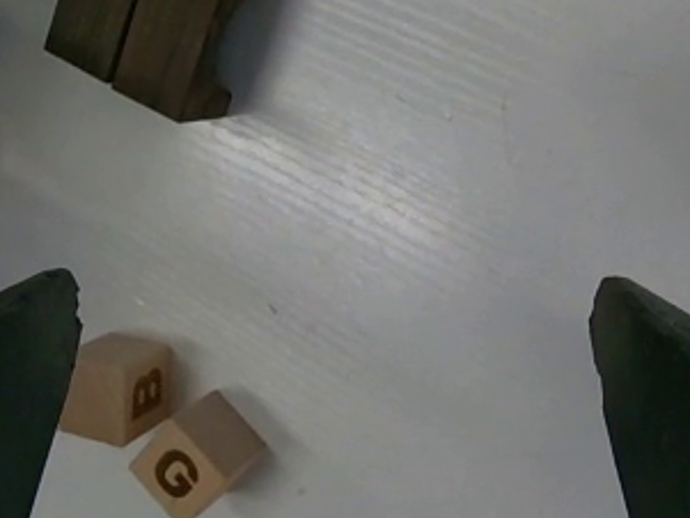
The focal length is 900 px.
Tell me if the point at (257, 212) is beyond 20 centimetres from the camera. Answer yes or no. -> yes
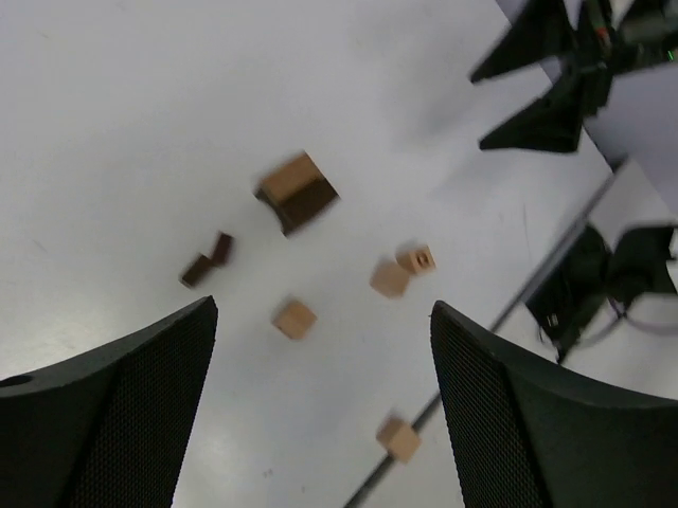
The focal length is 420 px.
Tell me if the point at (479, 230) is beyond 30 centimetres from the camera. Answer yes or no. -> yes
